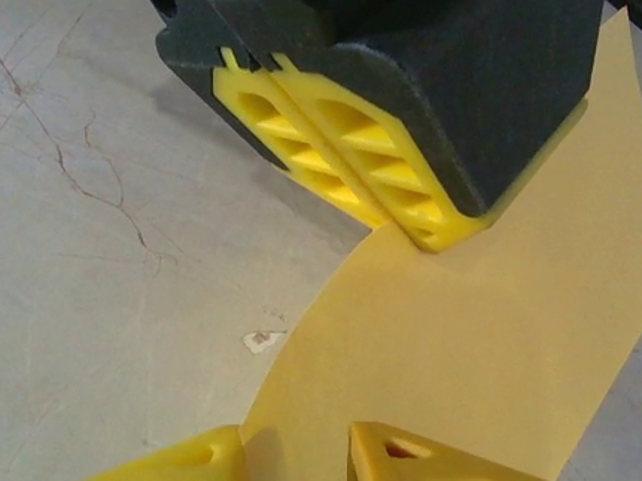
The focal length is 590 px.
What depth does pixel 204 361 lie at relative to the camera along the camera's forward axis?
13.8cm

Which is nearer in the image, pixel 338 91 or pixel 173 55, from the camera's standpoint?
pixel 338 91

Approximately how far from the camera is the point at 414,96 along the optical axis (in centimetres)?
6.5

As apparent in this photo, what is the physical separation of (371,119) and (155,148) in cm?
9.1

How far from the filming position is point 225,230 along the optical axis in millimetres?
154

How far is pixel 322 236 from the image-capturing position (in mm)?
165

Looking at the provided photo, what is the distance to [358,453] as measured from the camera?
83mm

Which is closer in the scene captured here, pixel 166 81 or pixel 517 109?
pixel 517 109

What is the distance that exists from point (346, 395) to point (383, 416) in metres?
0.012

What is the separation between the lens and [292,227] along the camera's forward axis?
0.533 feet

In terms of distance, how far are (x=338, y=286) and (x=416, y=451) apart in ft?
0.134

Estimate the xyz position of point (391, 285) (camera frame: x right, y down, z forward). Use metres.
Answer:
(0.015, 0.009, 0.124)

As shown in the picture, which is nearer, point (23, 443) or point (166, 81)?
point (23, 443)

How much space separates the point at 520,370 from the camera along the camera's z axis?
0.510ft

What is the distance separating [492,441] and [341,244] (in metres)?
0.064

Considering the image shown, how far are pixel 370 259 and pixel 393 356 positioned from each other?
0.87 inches

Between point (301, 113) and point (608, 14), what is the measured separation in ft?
0.823

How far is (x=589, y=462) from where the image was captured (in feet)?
0.565

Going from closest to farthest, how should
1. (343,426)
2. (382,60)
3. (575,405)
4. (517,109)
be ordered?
(382,60), (517,109), (343,426), (575,405)

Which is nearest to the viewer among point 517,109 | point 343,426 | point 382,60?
point 382,60

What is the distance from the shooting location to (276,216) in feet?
0.530

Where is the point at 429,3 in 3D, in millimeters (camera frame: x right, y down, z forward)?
(13, -27, 68)

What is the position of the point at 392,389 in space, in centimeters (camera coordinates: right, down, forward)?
(1.5, 3.1, 12.5)
